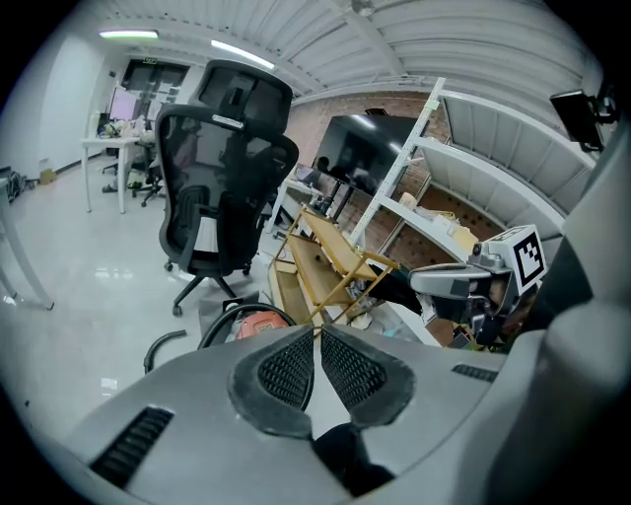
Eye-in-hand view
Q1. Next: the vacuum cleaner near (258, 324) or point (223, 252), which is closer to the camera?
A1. vacuum cleaner near (258, 324)

